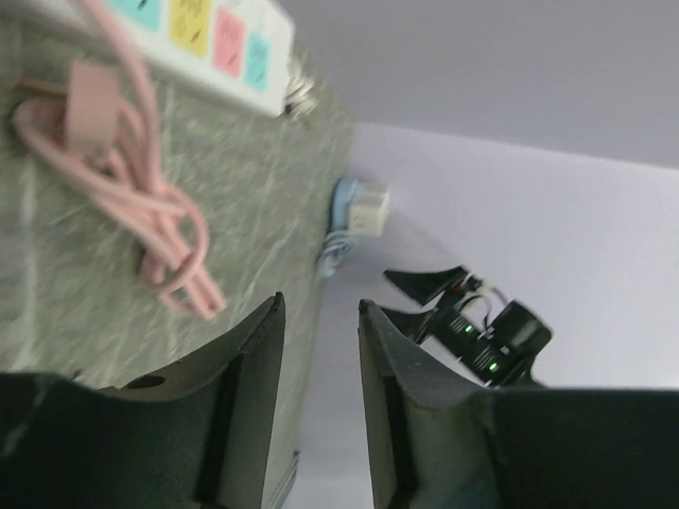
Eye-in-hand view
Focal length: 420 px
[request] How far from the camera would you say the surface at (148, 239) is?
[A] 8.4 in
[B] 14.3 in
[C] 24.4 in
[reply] [A]
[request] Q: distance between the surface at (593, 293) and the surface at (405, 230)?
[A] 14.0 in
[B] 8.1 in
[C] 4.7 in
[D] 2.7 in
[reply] [A]
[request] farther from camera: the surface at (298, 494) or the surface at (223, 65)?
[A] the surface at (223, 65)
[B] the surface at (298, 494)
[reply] [B]
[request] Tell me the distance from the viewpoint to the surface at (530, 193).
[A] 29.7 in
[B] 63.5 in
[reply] [A]
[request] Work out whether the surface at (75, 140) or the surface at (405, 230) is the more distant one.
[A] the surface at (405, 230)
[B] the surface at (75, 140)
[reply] [A]
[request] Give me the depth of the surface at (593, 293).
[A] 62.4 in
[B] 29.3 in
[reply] [B]
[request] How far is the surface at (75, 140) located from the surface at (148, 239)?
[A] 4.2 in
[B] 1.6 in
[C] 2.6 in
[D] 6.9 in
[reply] [C]
